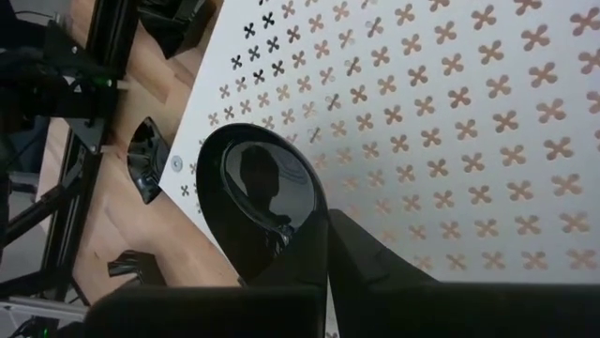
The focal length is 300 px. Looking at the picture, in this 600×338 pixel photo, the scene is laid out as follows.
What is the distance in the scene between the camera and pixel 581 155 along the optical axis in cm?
8.7

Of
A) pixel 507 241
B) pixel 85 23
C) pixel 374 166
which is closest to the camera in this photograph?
pixel 507 241

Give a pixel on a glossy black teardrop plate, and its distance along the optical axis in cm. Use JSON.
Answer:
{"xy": [258, 202], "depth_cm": 13.1}

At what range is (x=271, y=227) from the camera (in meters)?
0.131

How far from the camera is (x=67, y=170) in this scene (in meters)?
0.508

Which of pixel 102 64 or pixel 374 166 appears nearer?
pixel 374 166

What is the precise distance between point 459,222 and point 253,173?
80 millimetres

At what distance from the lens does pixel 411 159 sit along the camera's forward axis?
11.2cm

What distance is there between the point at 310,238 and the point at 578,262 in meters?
0.081

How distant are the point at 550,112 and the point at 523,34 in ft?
0.082

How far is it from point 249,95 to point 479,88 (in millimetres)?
97

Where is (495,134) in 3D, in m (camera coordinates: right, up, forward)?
(0.064, 0.012, 0.097)

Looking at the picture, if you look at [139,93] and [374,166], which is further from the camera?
[139,93]

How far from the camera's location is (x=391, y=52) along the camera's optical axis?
4.39 inches

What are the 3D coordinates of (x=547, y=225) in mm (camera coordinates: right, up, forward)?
(77, -17, 93)

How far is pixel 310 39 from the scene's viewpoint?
12.8 centimetres

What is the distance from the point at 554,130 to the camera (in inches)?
3.52

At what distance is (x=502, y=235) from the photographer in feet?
0.324
